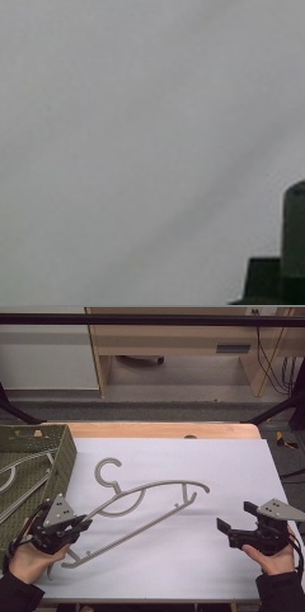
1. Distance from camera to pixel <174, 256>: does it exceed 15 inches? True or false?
False.
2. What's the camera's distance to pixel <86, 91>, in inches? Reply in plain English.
Somewhere near 12.1 inches.
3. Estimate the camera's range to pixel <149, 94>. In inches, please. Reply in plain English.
Around 11.5 inches.
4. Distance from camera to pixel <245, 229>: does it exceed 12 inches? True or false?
False.
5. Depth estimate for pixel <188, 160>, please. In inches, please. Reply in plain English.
That's 10.4 inches.
